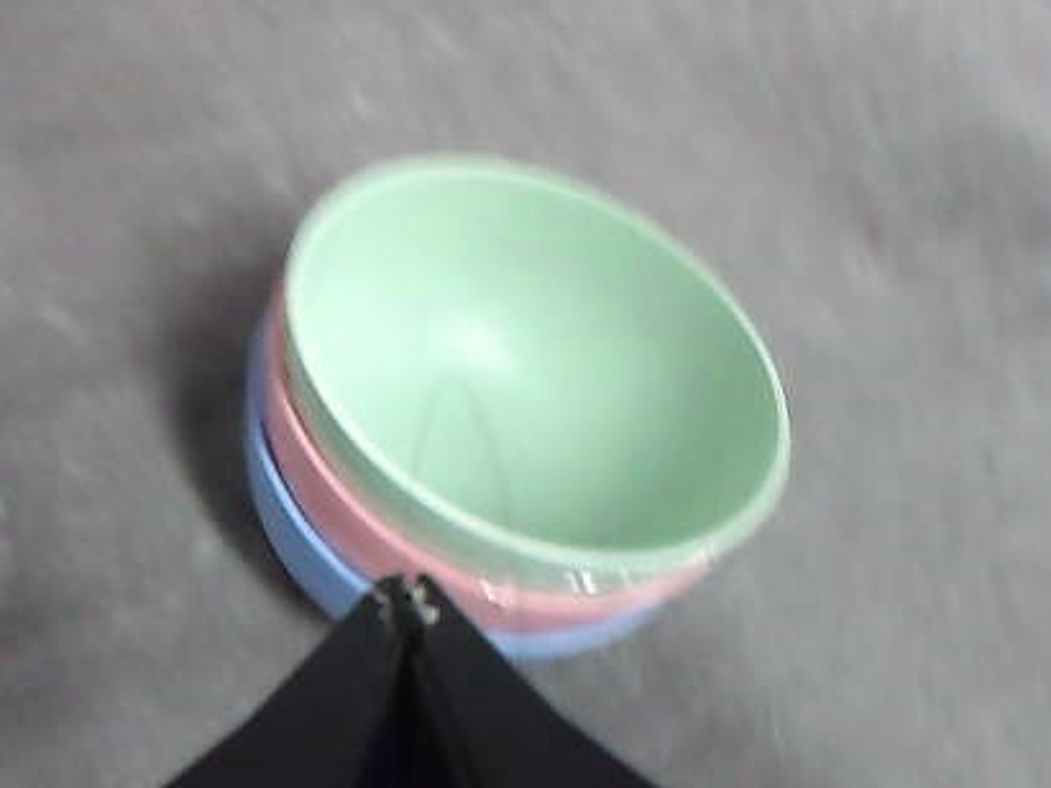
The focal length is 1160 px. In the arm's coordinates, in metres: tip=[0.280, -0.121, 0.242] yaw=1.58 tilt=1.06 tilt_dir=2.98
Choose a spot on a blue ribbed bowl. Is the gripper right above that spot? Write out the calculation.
Blue ribbed bowl: at (287, 543)
Spot straight below the gripper: below the picture
Offset right in the picture ≈ 0.016 m
Offset up in the picture ≈ 0.109 m
Picture right, in the arm's axes = (cos(yaw), sin(yaw)) = (cos(1.58), sin(1.58)) = (-0.009, 1.000)
Picture up, in the arm's axes = (-sin(yaw), cos(yaw)) = (-1.000, -0.009)
Move = offset right × picture right + offset up × picture up = 0.016 × (-0.009, 1.000) + 0.109 × (-1.000, -0.009) = (-0.109, 0.015) m
New position = tip + move = (0.280, -0.121) + (-0.109, 0.015) = (0.171, -0.106) m
Length of the move = √((-0.109)² + 0.015²) = 0.110 m
Lined up (within 0.02 m)? 0.110 ≥ 0.02, so no
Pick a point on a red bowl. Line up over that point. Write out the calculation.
Red bowl: at (333, 487)
Spot straight below the gripper: below the picture
Offset right in the picture ≈ 0.021 m
Offset up in the picture ≈ 0.105 m
Picture right, in the arm's axes = (cos(yaw), sin(yaw)) = (cos(1.58), sin(1.58)) = (-0.009, 1.000)
Picture up, in the arm's axes = (-sin(yaw), cos(yaw)) = (-1.000, -0.009)
Move = offset right × picture right + offset up × picture up = 0.021 × (-0.009, 1.000) + 0.105 × (-1.000, -0.009) = (-0.105, 0.020) m
New position = tip + move = (0.280, -0.121) + (-0.105, 0.020) = (0.175, -0.101) m
Length of the move = √((-0.105)² + 0.020²) = 0.107 m
Lined up before moving (within 0.02 m)? 0.107 ≥ 0.02, so no
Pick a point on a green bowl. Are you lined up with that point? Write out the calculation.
Green bowl: at (530, 367)
Spot straight below the gripper: below the picture
Offset right in the picture ≈ 0.101 m
Offset up in the picture ≈ 0.200 m
Picture right, in the arm's axes = (cos(yaw), sin(yaw)) = (cos(1.58), sin(1.58)) = (-0.009, 1.000)
Picture up, in the arm's axes = (-sin(yaw), cos(yaw)) = (-1.000, -0.009)
Move = offset right × picture right + offset up × picture up = 0.101 × (-0.009, 1.000) + 0.200 × (-1.000, -0.009) = (-0.201, 0.099) m
New position = tip + move = (0.280, -0.121) + (-0.201, 0.099) = (0.079, -0.022) m
Length of the move = √((-0.201)² + 0.099²) = 0.224 m
Lined up (within 0.02 m)? 0.224 ≥ 0.02, so no
